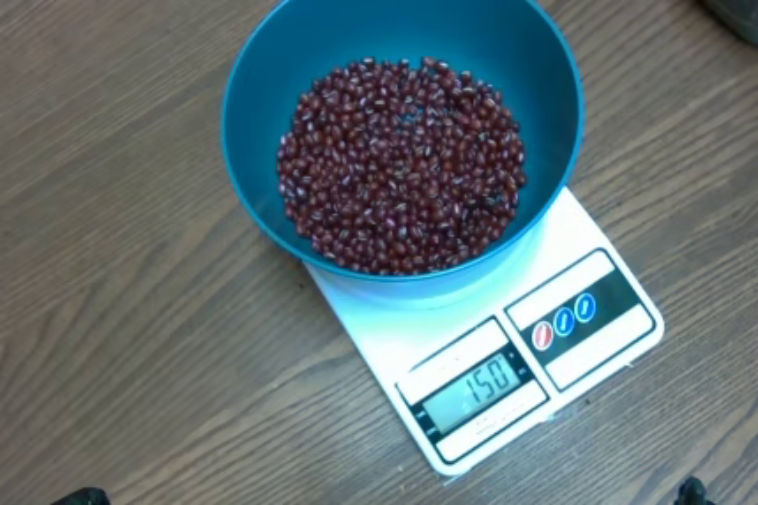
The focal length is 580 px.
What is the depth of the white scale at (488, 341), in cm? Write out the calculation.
Real span ≈ 15.2 cm
Edge pixels: (376, 376), (603, 233)
Span in the image = √((603 - 376)² + (376 - 233)²) = 268 px
Distance = focal length · real span / span in the image = 580 · 15.2 / 268 = 32.9 cm
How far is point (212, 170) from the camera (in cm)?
38.0
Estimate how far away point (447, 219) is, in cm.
30.1
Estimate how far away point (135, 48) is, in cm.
40.8
